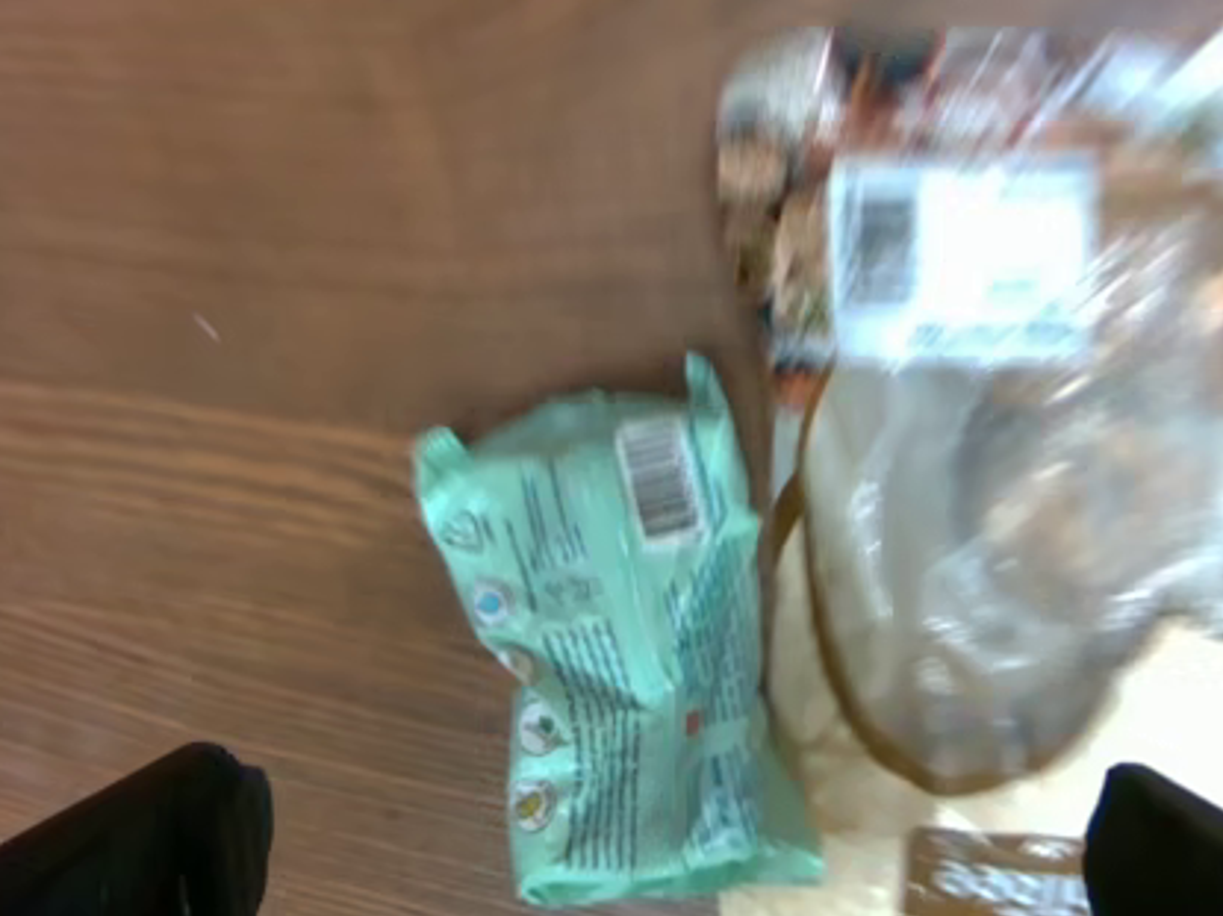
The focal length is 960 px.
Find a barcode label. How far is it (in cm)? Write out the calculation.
Pixel: (652, 443)
Opposite edges: (648, 419), (671, 543)
Span in the image = sqrt((671 - 648)^2 + (543 - 419)^2) = 126 px
True span: about 2.9 cm
Depth = focal length * true span / span in the image = 960 * 2.9 / 126 = 22.1 cm
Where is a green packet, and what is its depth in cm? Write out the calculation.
Pixel: (593, 525)
Opposite edges: (561, 400), (687, 893)
Span in the image = sqrt((687 - 561)^2 + (893 - 400)^2) = 509 px
True span: about 11.8 cm
Depth = focal length * true span / span in the image = 960 * 11.8 / 509 = 22.3 cm
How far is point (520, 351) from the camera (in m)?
0.24
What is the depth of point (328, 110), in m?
0.24
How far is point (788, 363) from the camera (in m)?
0.21
